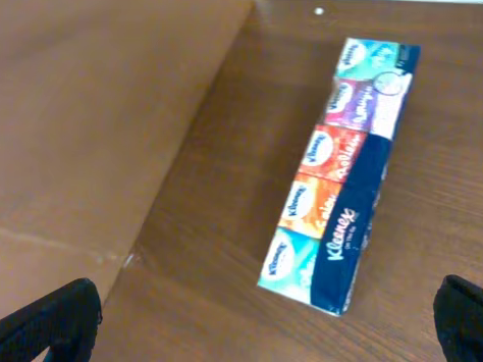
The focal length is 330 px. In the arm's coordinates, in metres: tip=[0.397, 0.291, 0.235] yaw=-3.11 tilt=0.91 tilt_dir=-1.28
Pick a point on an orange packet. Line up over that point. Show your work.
Orange packet: pixel (313, 194)
Spot straight below the gripper: (354, 314)
Offset right in the picture ≈ -0.022 m
Offset up in the picture ≈ 0.098 m
Picture right, in the arm's axes = (cos(yaw), sin(yaw)) = (cos(-3.11), sin(-3.11)) = (-1.000, -0.032)
Picture up, in the arm's axes = (-sin(yaw), cos(yaw)) = (0.032, -1.000)
Move = offset right × picture right + offset up × picture up = -0.022 × (-1.000, -0.032) + 0.098 × (0.032, -1.000) = (0.025, -0.097) m
Goal = tip + move = (0.397, 0.291) + (0.025, -0.097) = (0.422, 0.194) m
Distance to move = √(0.025² + (-0.097)²) = 0.100 m
Lined up already (within 0.02 m)? 0.100 ≥ 0.02, so no
